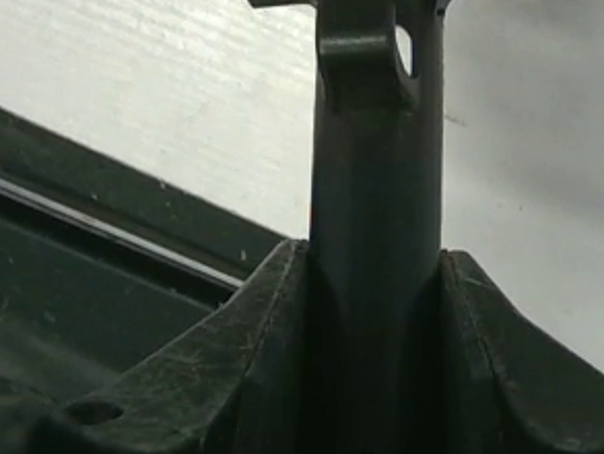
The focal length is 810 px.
Is point (370,228) at a shallower depth than point (600,351)? Yes or no? -> yes
Along the viewing direction, how far away is point (248,190), in inches? Number only. -> 9.8
Say how far point (578,337) is from point (491,265). Measure in inches. Number only. -> 1.4
Need depth of point (291,50) from the camera. Measure in inches. Number only. -> 9.0
Checking: how far is point (578,337) from my camera right now, in inches? Number only. -> 9.6
Can you tell how far point (588,52) is from the camera, in inches? Number only. -> 8.2
How far is point (491,265) from me, looking through this camera, in inches? Number only. -> 9.5
how far between point (370,228) and point (600,351)
Measure in inches. Number only. -> 5.7
